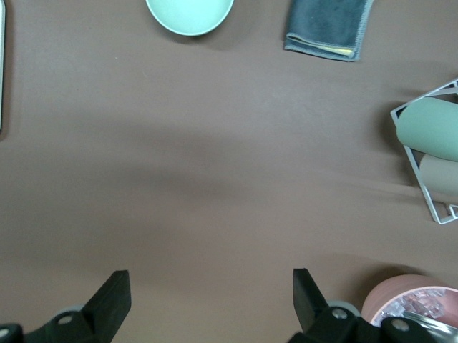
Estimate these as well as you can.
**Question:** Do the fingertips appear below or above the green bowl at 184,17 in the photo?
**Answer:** below

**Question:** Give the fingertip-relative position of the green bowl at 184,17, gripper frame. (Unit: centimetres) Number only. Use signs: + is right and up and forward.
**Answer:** [-6.1, 27.8, 31.8]

